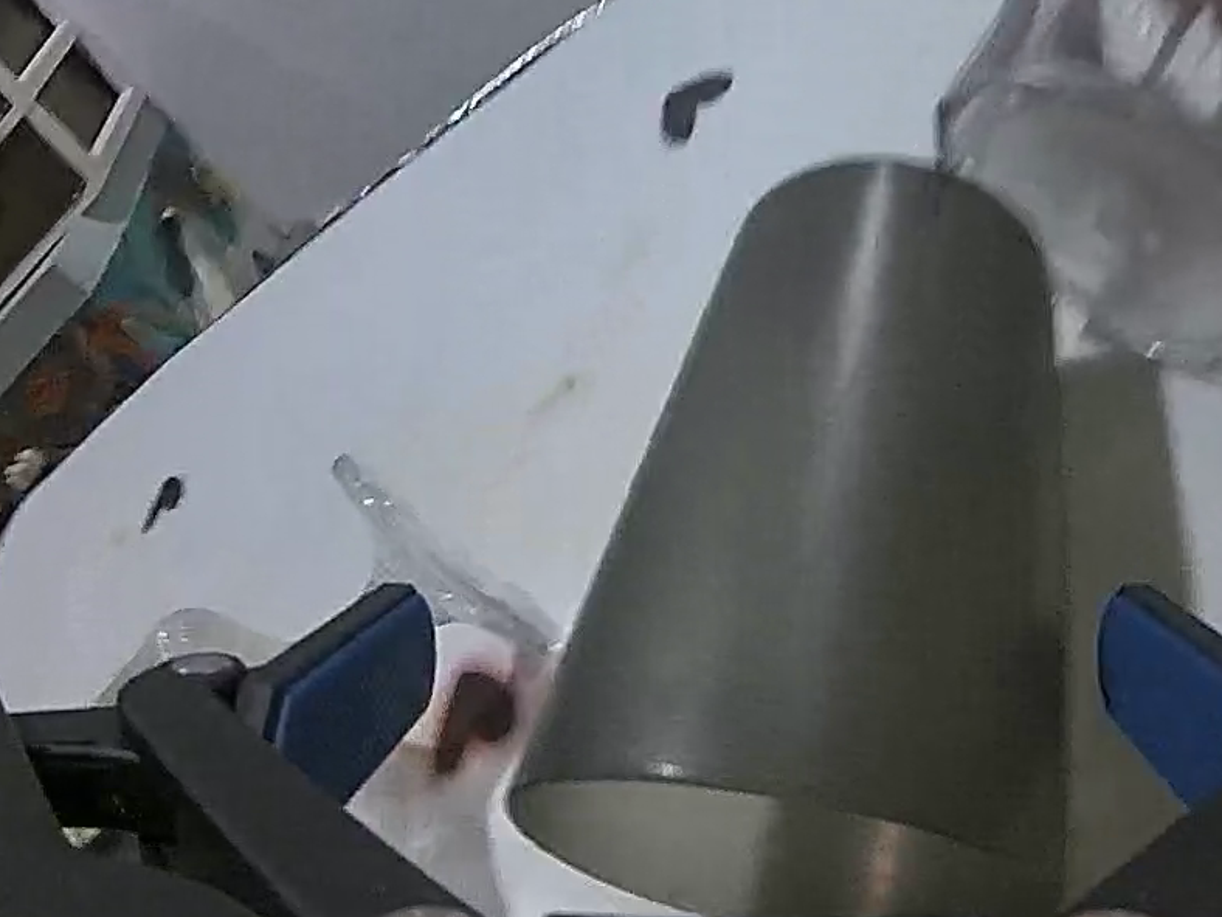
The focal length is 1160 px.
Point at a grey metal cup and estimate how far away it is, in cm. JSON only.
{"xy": [810, 688], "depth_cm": 11.5}
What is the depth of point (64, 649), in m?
0.378
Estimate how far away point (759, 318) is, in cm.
16.0
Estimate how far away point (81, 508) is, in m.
0.444
